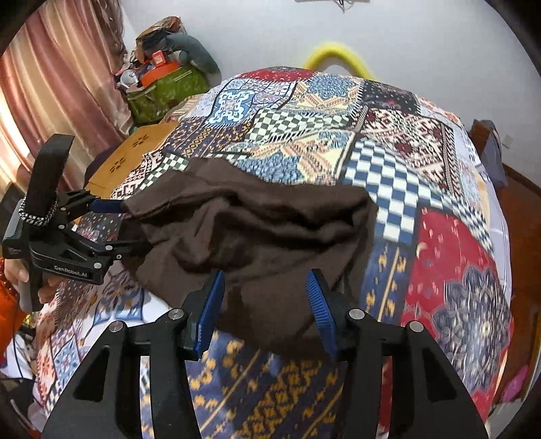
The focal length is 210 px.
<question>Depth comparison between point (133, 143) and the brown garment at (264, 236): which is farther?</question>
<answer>Looks like point (133, 143).</answer>
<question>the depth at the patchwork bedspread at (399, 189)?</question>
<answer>I'd say 183 millimetres.</answer>
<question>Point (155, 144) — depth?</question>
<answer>Looks like 613 millimetres.</answer>
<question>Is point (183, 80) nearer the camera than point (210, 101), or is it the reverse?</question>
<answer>I'd say point (210, 101).</answer>
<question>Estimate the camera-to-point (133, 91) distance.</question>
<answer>1110 millimetres from the camera.</answer>
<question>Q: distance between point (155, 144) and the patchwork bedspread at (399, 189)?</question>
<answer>Looks like 710 millimetres.</answer>
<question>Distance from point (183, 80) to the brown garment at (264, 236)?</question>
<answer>I get 1561 millimetres.</answer>
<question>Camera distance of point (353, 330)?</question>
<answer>Somewhere near 67 millimetres.</answer>
